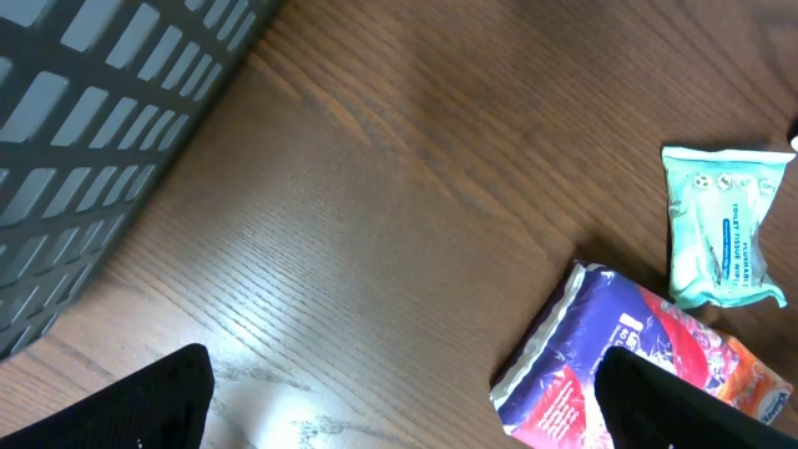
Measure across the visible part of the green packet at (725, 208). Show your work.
Physical size ≈ 11.9 cm
Opposite edges: (720, 305), (729, 149)
Size in the image = √((729 - 720)² + (305 - 149)²) = 156 px
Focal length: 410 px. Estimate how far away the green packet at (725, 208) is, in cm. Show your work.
Depth = focal length × physical size / size in the image = 410 × 11.9 / 156 = 31.3 cm
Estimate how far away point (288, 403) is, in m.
0.312
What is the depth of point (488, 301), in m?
0.317
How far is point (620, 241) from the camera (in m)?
0.321
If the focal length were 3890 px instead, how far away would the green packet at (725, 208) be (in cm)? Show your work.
Depth = focal length × physical size / size in the image = 3890 × 11.9 / 156 = 296.7 cm
